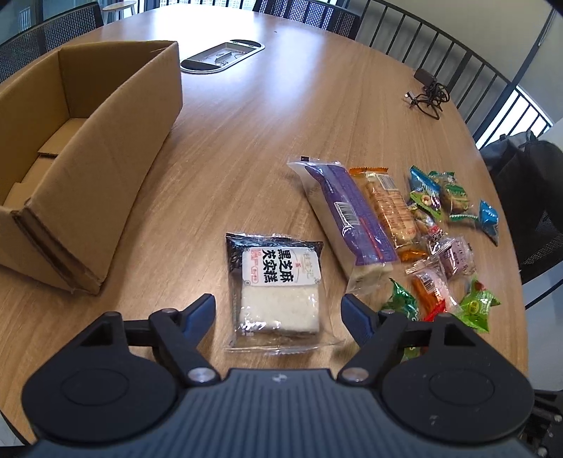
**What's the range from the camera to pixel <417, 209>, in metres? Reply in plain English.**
Pixel <417, 209> sits 0.240 m from the camera.

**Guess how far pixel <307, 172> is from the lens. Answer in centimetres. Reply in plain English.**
In camera coordinates, pixel <307, 172> has a depth of 22.5 cm.

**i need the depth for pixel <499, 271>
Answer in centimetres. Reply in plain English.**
Along the camera's viewing axis, pixel <499, 271> is 25.8 cm out.

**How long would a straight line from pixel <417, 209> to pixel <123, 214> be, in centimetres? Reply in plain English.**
The distance from pixel <417, 209> to pixel <123, 214> is 26.0 cm.

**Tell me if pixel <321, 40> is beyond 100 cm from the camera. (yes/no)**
no

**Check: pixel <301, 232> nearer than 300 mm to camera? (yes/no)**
yes

